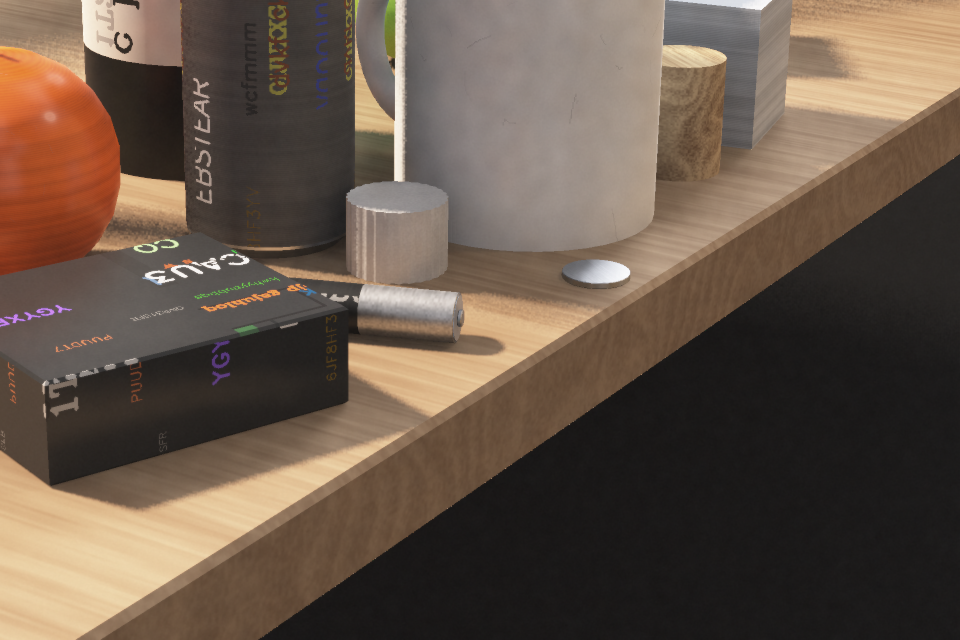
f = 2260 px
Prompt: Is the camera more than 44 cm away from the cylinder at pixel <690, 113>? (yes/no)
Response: yes

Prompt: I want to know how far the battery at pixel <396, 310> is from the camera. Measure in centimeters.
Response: 62.8 cm

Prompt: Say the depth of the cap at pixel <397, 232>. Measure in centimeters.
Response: 67.0 cm

